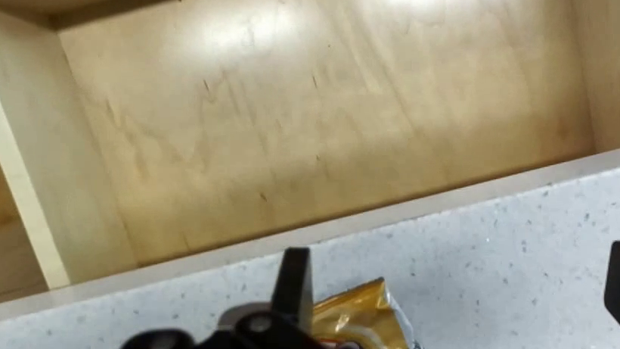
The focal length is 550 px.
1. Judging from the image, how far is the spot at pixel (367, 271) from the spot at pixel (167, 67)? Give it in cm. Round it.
Roughly 23 centimetres.
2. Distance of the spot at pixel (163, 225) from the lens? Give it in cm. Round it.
It's 42 centimetres away.
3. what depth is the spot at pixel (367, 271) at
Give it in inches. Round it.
It's roughly 10 inches from the lens.
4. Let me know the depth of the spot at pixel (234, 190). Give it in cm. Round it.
Approximately 41 centimetres.
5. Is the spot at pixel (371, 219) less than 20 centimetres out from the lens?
No.
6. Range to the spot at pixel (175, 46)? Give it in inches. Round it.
Estimated at 16 inches.
